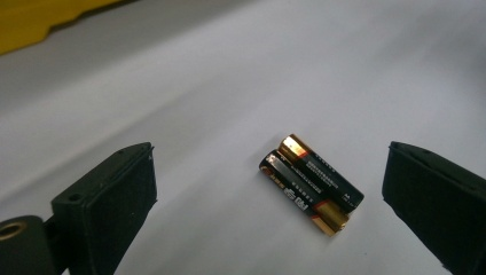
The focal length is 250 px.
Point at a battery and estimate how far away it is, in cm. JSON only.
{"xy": [275, 166], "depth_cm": 13.1}
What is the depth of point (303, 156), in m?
0.14
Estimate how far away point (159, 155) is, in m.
0.13
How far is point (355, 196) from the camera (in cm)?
12.7
